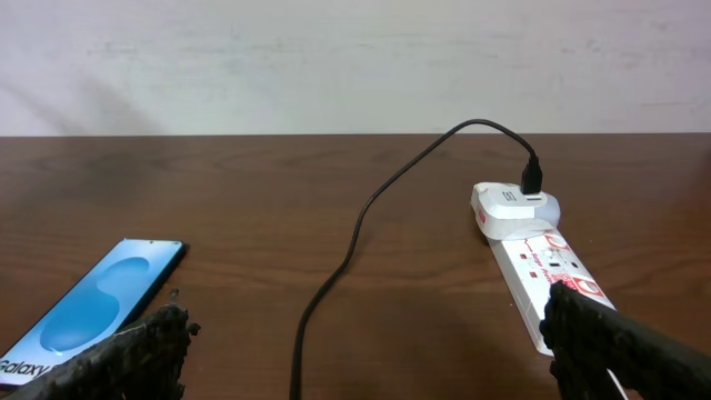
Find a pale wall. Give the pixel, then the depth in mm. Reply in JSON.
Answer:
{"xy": [332, 56], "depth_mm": 542}

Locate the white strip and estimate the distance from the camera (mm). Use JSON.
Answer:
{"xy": [547, 267], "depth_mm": 299}

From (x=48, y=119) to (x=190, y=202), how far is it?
0.410 meters

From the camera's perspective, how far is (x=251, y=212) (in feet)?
1.369

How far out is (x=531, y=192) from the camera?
1.078 feet

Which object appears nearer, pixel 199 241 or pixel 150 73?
pixel 199 241

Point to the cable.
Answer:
(354,240)

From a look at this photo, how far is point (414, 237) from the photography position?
1.234 feet

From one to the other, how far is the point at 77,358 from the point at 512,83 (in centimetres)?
60.2

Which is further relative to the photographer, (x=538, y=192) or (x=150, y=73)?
(x=150, y=73)

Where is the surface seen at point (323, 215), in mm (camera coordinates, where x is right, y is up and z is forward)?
(-32, -19, 412)

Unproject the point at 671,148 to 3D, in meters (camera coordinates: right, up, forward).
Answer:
(0.486, 0.076, 0.542)

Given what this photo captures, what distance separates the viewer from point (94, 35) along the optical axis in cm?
54.6

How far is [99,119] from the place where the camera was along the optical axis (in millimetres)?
619

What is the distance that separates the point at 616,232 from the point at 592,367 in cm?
38.1

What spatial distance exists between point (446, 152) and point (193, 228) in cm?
36.2

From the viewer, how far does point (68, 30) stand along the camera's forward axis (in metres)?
0.545

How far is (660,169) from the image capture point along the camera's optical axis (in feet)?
1.597

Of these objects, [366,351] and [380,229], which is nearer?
[366,351]

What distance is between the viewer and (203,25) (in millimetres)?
530
